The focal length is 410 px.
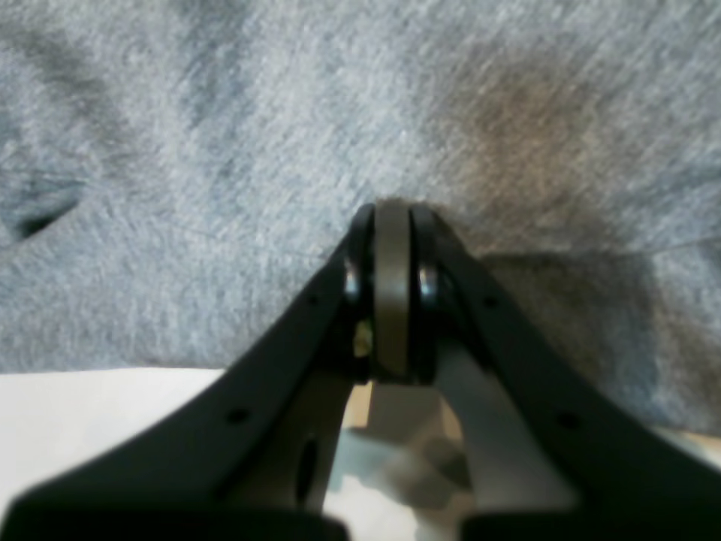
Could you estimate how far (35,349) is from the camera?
0.573 ft

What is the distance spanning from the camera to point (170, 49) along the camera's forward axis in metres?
0.14

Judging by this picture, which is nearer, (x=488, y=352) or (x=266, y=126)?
(x=488, y=352)

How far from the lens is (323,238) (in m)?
0.14

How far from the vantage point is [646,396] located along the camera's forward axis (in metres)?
0.10

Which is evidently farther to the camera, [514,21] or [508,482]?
[514,21]

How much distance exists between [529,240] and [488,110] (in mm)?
42

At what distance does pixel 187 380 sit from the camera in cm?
16.4

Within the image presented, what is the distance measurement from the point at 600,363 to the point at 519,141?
2.68 inches

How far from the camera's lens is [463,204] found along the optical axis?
11.9cm

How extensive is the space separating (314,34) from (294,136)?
31 millimetres

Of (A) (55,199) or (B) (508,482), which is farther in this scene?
(A) (55,199)

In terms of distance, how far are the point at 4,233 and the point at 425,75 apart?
17.3 cm

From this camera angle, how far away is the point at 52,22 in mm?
153

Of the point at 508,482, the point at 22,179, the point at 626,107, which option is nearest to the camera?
the point at 508,482

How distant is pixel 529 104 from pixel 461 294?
0.07m

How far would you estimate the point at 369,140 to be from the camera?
13.1cm

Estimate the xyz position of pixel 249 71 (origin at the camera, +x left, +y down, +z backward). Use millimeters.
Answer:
(35, -64, -137)

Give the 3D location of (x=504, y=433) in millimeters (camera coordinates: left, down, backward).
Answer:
(-22, 25, -62)

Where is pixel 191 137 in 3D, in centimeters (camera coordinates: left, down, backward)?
(5.7, -4.5, -14.6)

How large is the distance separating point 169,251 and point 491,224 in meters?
0.11

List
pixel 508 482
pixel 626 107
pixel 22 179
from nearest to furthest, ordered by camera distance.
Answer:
pixel 508 482 < pixel 626 107 < pixel 22 179

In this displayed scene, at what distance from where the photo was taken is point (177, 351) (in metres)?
0.16
